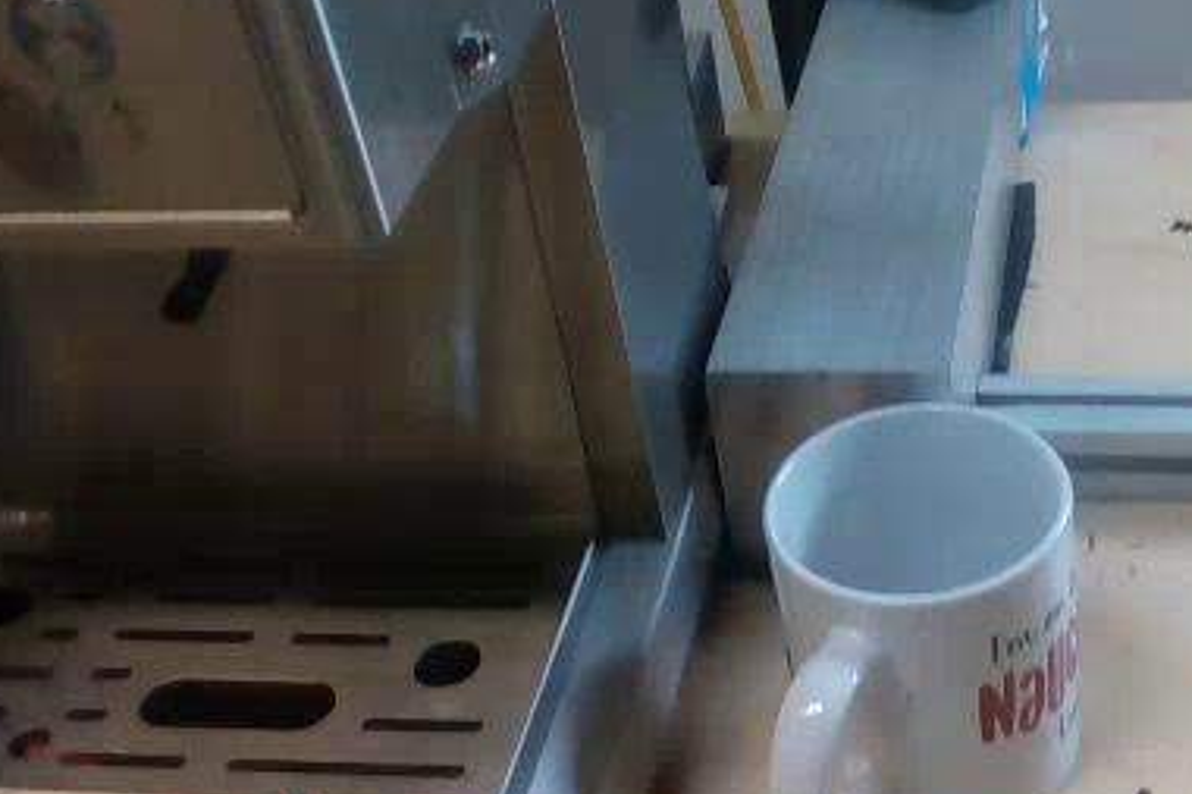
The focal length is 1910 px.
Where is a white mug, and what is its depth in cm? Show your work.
Position in the image: (914, 516)
Edges: (788, 649), (1077, 643)
Span in pixels = sqrt((1077 - 788)^2 + (649 - 643)^2) = 289 px
Physical span: about 7.7 cm
Depth = focal length * physical span / span in pixels = 1910 * 7.7 / 289 = 50.9 cm
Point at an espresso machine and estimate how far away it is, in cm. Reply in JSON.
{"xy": [155, 193], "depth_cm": 37.9}
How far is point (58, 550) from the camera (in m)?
0.59
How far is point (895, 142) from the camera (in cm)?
68.4
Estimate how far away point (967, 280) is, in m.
0.62
